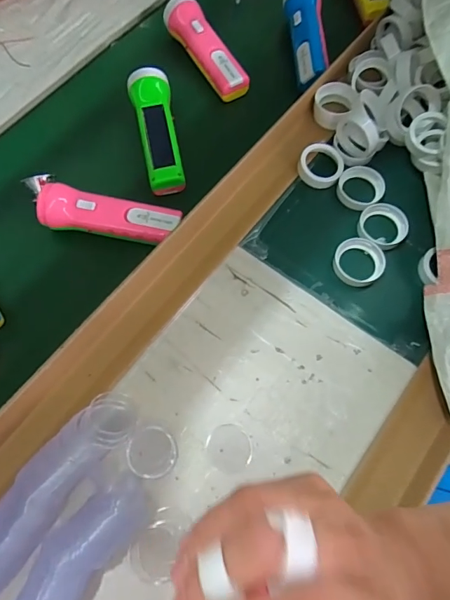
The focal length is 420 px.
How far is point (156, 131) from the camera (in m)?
0.507
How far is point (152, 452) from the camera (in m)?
0.395
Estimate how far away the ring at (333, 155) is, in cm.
51.0
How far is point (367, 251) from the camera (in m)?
0.467
